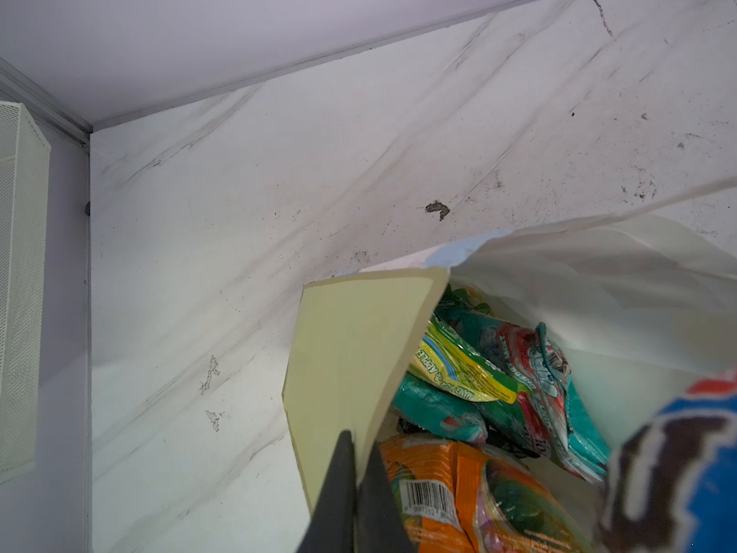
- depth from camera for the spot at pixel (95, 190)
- ~19.2 inches.
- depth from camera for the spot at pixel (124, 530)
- ~15.2 inches.
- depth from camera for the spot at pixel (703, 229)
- ~15.7 inches.
